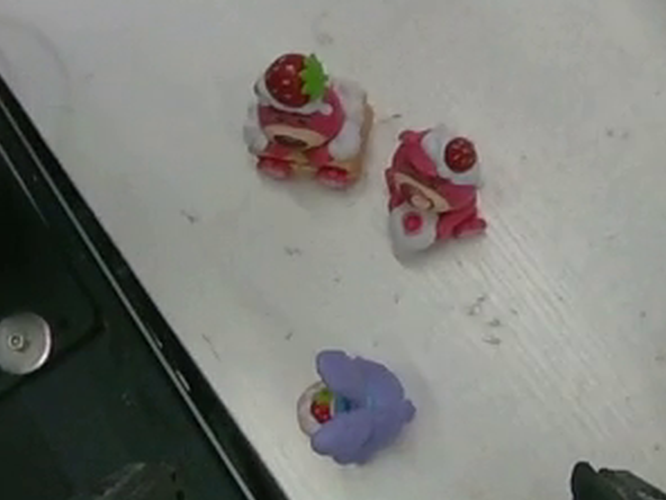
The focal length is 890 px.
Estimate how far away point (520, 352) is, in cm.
38.8
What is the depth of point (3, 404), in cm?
40.8
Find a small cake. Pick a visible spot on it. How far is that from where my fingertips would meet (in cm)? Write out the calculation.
Where the fingertips would meet: pixel (360, 442), depth ≈ 14.9 cm
Small cake: pixel (309, 118), depth ≈ 36.4 cm
Ahead = object depth - fingertip depth = 36.4 - 14.9 = 21.5 cm
Right of the fingertips ≈ -2.5 cm
Down from the fingertips ≈ -10.6 cm
Distance = sqrt(ahead^2 + right^2 + down^2) = sqrt(21.5^2 + (-2.5)^2 + (-10.6)^2) = 24.1 cm
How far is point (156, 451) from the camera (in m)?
0.40
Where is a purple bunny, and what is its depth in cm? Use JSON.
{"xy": [354, 411], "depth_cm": 32.8}
